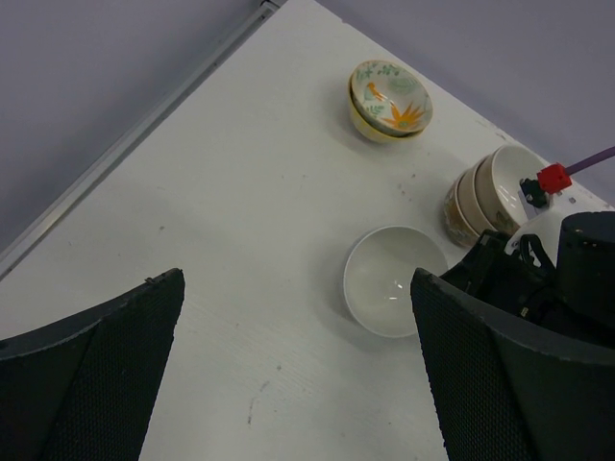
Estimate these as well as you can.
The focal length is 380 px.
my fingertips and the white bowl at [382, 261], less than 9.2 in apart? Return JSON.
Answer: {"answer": false}
